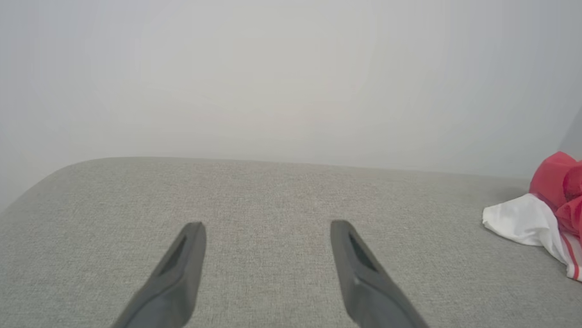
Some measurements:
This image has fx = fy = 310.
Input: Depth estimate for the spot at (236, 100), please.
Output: 63.5 cm
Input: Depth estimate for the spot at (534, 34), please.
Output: 63.1 cm
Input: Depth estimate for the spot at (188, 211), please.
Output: 33.4 cm
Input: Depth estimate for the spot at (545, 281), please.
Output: 28.3 cm
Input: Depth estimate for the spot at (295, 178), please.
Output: 42.8 cm
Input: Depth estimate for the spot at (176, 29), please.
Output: 57.6 cm
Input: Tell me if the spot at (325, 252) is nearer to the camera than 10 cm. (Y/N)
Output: N
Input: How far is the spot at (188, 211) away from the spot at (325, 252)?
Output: 15.4 cm
